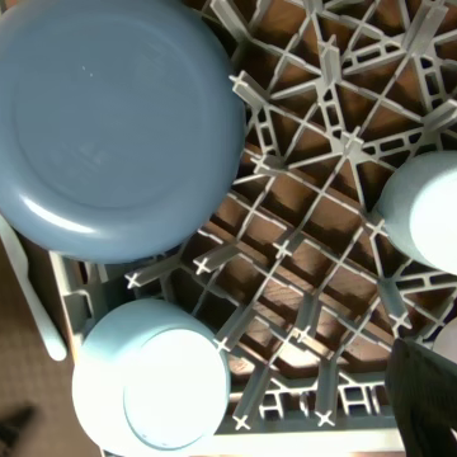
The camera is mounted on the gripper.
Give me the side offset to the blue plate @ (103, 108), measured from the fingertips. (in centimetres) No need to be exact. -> 5 centimetres to the left.
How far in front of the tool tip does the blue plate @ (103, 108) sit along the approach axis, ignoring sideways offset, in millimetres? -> 189 millimetres.
